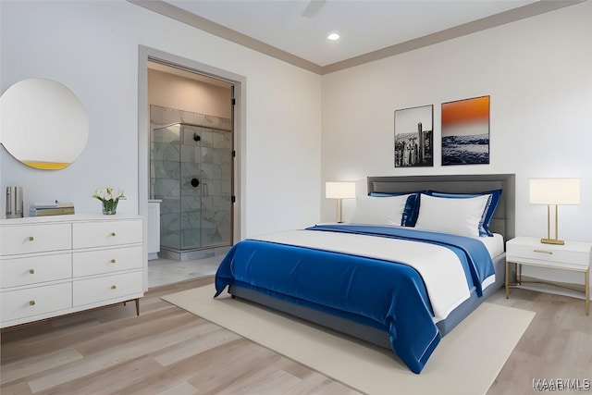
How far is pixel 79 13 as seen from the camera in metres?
3.09

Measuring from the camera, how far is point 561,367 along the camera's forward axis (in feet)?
6.71

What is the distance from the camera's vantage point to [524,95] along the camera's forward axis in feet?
12.3

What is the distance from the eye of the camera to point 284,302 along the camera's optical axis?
2822 millimetres

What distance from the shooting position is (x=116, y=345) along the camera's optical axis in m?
2.34

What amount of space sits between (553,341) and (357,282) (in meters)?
1.40

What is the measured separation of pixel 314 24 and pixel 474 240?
2906 mm

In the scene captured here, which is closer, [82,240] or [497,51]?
[82,240]

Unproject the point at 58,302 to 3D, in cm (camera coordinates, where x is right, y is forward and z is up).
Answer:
(-166, 248, -74)

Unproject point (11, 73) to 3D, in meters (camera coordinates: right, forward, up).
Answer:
(-2.20, 2.74, 0.96)

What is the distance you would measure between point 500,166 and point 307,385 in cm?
329

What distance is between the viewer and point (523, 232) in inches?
149

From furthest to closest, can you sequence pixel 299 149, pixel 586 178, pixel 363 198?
pixel 299 149 → pixel 363 198 → pixel 586 178

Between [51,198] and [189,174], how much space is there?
9.41 feet

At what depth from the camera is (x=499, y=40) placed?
3.89m

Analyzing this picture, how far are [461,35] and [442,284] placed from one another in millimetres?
3236

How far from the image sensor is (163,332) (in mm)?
2564

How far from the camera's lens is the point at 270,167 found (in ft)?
15.9

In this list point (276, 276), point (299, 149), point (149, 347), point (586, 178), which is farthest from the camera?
point (299, 149)

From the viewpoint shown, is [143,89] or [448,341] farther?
[143,89]

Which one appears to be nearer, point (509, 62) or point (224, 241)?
point (509, 62)

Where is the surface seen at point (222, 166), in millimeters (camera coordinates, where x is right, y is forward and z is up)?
(-1253, 6055, 520)

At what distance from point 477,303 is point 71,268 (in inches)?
125
